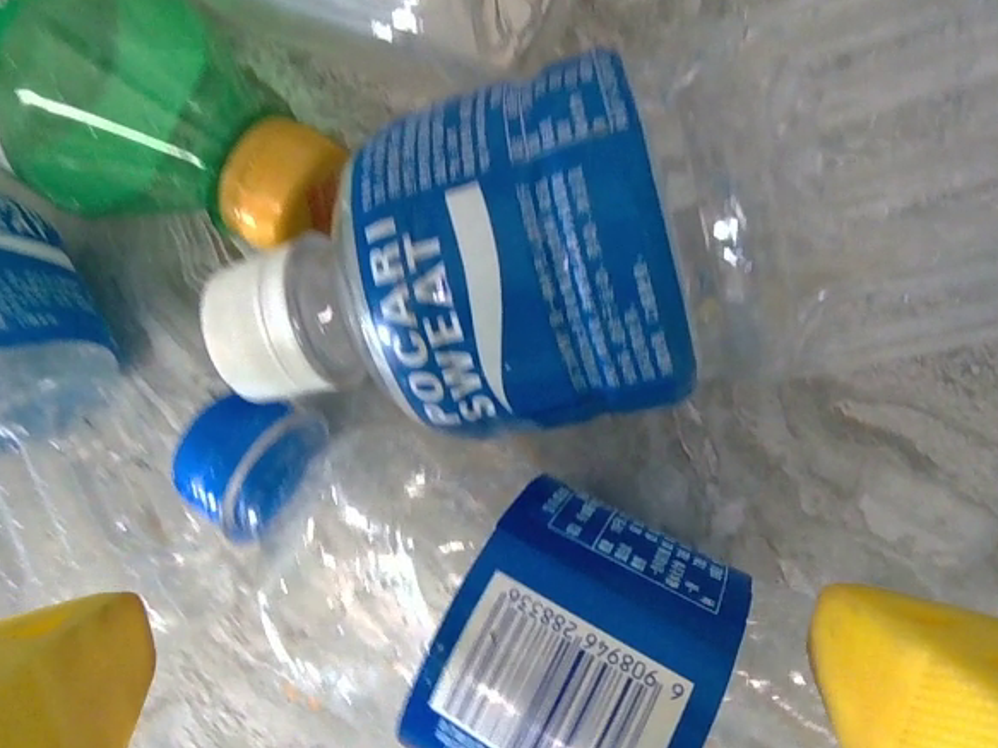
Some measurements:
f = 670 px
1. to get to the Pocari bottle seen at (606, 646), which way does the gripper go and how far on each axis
1.8 centimetres to the right, 0.6 centimetres down, 0.1 centimetres forward
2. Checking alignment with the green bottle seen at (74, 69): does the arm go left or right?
left
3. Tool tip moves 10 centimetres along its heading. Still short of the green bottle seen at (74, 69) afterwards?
nope
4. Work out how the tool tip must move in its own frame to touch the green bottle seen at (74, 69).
8.3 centimetres to the left, 7.0 centimetres up, 8.1 centimetres forward
